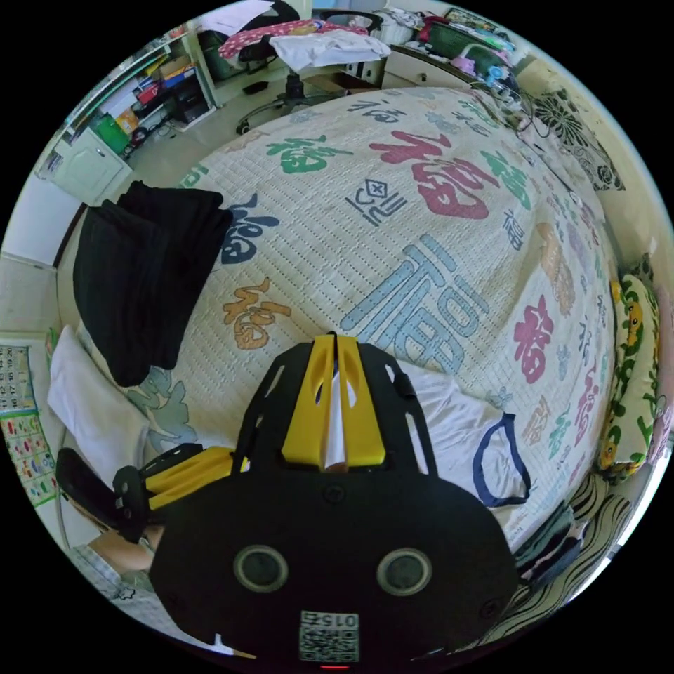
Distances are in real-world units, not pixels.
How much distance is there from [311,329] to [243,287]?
0.08m

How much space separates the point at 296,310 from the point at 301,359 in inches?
3.87

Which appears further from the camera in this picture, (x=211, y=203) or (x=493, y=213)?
(x=493, y=213)

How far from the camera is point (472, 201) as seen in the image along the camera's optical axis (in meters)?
0.20

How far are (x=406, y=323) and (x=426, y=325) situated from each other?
0.02 metres

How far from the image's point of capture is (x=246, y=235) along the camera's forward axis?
18.1 centimetres

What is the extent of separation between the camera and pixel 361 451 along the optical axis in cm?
6.0

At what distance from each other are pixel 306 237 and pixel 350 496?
20.9cm

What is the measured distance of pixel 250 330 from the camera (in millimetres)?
183

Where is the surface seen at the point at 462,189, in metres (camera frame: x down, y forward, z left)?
(-0.221, 0.201, -0.179)

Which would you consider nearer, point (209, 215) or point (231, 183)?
point (209, 215)

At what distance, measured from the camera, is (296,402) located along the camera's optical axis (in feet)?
0.25

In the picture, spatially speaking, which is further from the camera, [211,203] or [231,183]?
[231,183]

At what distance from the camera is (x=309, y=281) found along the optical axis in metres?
0.19

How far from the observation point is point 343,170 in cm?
18.8

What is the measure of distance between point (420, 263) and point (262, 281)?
16.6 cm

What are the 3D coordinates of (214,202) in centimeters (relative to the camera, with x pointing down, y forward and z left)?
(-14.6, 15.1, 12.9)

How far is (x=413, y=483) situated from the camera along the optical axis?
46 mm

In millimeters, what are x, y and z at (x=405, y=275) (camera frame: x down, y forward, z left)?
(-70, 192, -69)

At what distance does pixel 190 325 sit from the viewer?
0.590ft

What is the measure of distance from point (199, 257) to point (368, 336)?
0.19 meters
